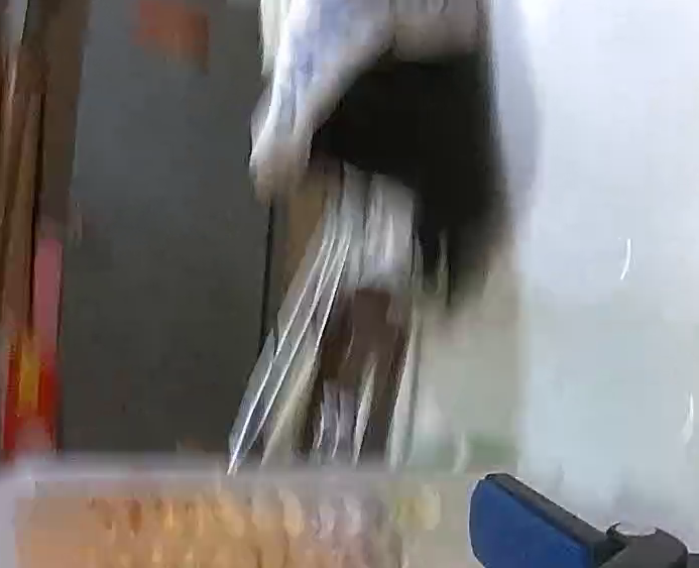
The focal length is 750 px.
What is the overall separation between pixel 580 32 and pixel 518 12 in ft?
0.666

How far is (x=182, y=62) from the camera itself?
2640mm

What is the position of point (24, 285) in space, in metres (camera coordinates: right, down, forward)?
(-1.135, -0.001, 2.468)

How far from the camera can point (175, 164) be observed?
104.23 inches

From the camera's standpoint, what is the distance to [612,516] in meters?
1.059

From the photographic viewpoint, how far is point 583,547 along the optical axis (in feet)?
0.342

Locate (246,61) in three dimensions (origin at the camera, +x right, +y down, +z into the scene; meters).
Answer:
(-0.371, -0.845, 2.744)

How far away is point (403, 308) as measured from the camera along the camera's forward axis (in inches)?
61.55

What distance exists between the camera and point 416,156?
1.370 m

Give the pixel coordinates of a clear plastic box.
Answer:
[225,562]

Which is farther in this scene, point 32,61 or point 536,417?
point 32,61

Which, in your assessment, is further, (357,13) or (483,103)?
(483,103)

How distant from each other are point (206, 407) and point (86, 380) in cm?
45.2

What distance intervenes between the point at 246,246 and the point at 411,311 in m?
1.330

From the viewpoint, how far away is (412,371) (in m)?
1.697

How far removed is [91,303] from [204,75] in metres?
0.936

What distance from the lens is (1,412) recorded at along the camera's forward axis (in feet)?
7.468

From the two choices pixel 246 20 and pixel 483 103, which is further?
pixel 246 20
